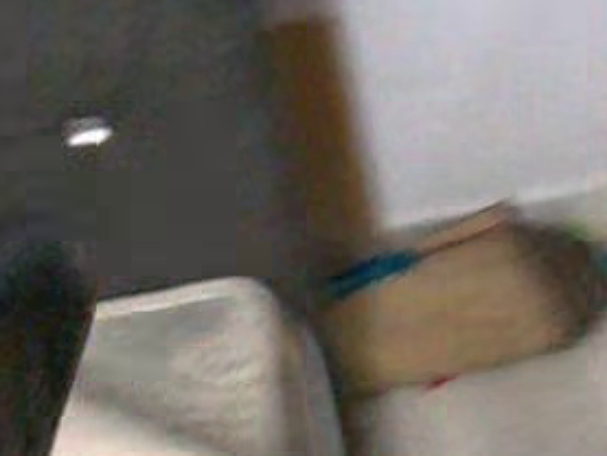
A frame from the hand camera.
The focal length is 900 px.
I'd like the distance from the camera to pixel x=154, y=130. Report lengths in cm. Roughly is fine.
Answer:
62 cm
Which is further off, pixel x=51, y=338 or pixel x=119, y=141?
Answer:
Pixel x=119, y=141
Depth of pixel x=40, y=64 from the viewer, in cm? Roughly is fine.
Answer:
59 cm
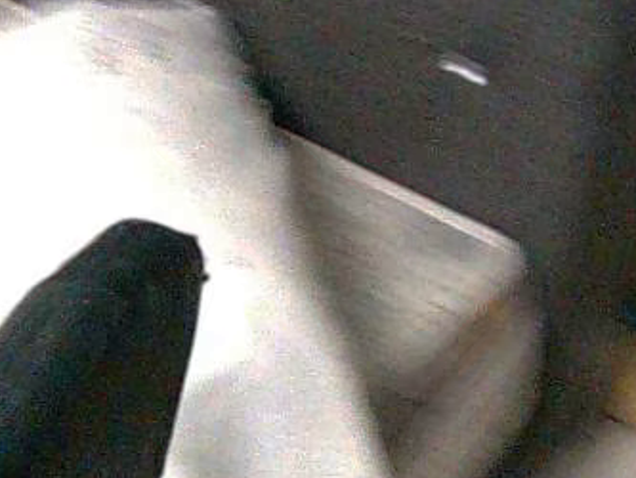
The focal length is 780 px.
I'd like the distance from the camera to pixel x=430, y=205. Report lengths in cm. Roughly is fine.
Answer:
71 cm
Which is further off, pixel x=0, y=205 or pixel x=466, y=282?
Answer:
Pixel x=466, y=282
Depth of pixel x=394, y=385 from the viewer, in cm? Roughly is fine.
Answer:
57 cm
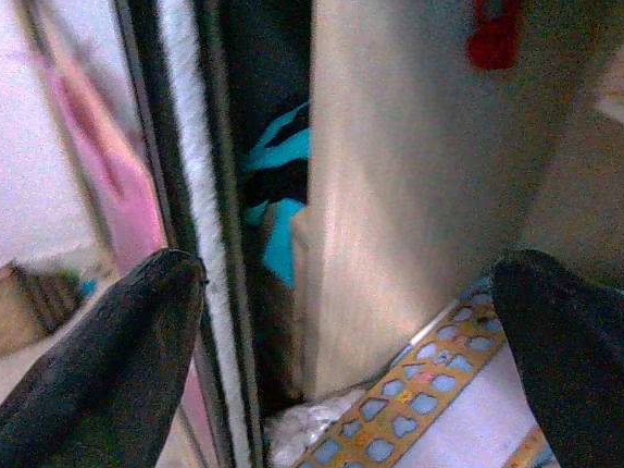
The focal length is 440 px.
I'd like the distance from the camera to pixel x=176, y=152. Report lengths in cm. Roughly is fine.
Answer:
20 cm
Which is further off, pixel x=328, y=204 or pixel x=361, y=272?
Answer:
Pixel x=361, y=272
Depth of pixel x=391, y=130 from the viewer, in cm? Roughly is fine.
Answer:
38 cm
